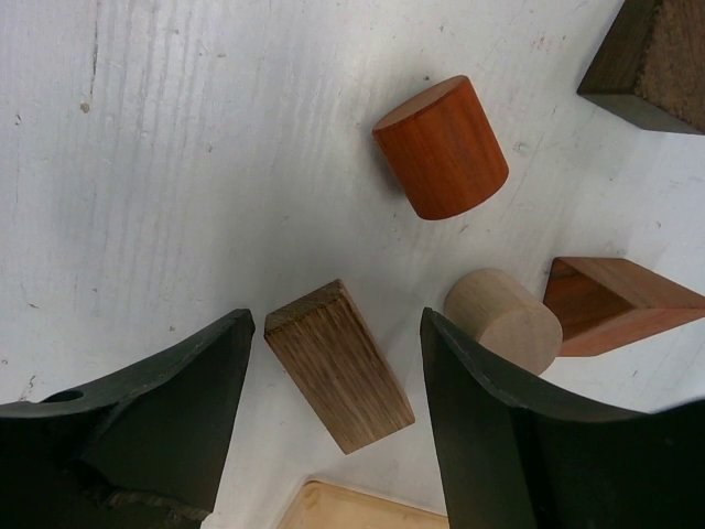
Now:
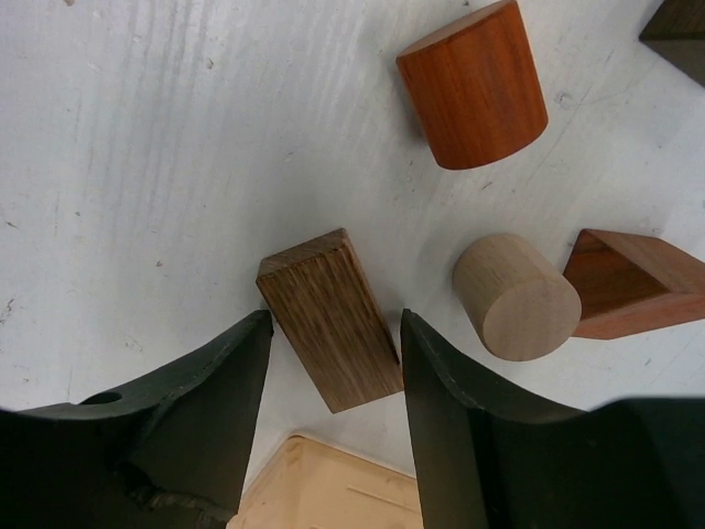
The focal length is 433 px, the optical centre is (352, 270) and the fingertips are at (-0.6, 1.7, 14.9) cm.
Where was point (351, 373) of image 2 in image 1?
[360, 413]
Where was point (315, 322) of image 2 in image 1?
[321, 368]
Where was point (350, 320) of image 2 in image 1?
[354, 363]
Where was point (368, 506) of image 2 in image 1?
out of view
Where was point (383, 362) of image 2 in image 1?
[389, 399]
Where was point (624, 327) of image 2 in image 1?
[605, 343]
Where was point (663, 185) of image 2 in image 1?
[620, 212]
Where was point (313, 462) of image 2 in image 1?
[330, 505]
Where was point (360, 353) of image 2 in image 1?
[366, 393]
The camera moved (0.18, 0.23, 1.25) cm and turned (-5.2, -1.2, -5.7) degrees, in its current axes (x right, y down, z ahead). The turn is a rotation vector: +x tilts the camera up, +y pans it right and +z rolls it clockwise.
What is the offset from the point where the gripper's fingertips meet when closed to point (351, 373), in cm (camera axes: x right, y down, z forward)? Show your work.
Match in image 1: (360, 413)
Lens distortion: small
Without the rotation = (360, 413) rotated by (5.2, 1.2, 5.7) degrees = (357, 371)
Shift in x = 357 - 351 = 6 px, too small to triangulate
Depth by eye ≈ 14.4 cm
Right of the camera = (x - centre x) · depth / focal length = (351 - 352) · 14.4 / 433 = 0.0 cm
Down from the camera = (y - centre y) · depth / focal length = (373 - 270) · 14.4 / 433 = 3.4 cm
Offset = (right, down, depth) - fingertips = (0.0, 3.4, 14.4) - (-0.6, 1.7, 14.9) = (0.6, 1.7, -0.5) cm
Would the fingertips close on that exact spot? yes
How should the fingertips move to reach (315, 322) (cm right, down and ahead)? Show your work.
Match in image 1: (321, 368)
Lens distortion: small
Without the rotation = (321, 368) rotated by (5.2, 1.2, 5.7) degrees = (323, 324)
Shift in x = 323 - 315 = 8 px, too small to triangulate
Depth by eye ≈ 13.5 cm
Right of the camera = (x - centre x) · depth / focal length = (315 - 352) · 13.5 / 433 = -1.2 cm
Down from the camera = (y - centre y) · depth / focal length = (322 - 270) · 13.5 / 433 = 1.6 cm
Offset = (right, down, depth) - fingertips = (-1.2, 1.6, 13.5) - (-0.6, 1.7, 14.9) = (-0.6, -0.1, -1.4) cm
Would the fingertips close on that exact spot? maybe
